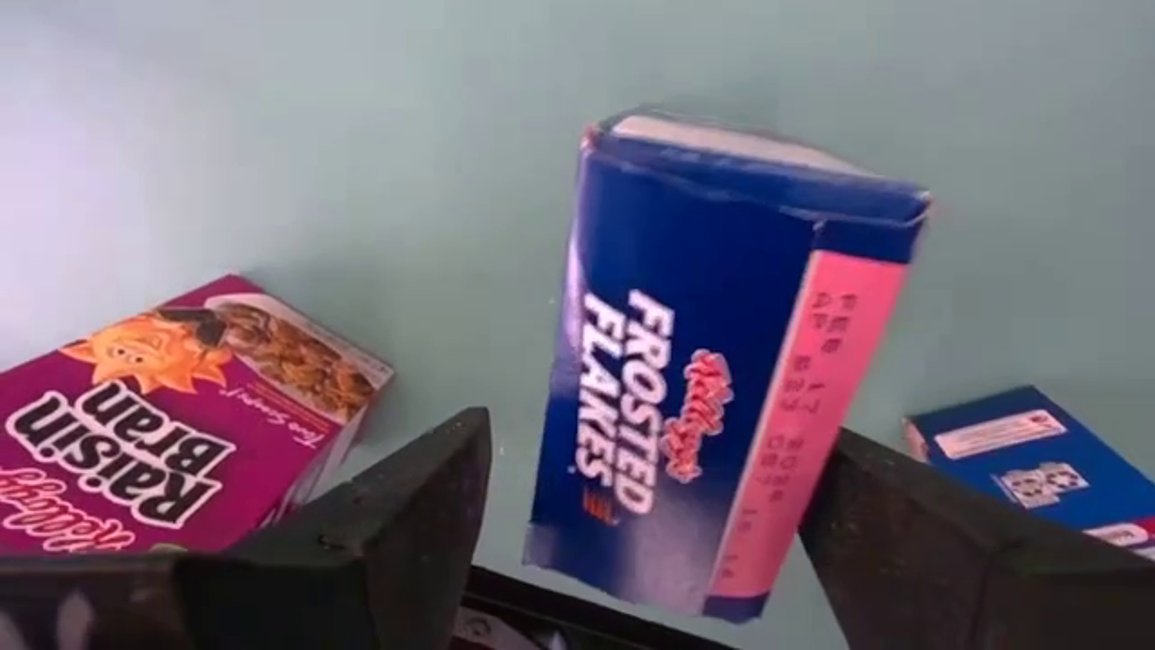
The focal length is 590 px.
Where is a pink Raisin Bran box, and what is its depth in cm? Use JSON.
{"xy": [183, 421], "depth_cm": 15.5}
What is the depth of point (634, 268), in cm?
7.5
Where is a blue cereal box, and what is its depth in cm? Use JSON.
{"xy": [744, 237], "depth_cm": 7.1}
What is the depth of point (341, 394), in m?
0.196
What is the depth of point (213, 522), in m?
0.139
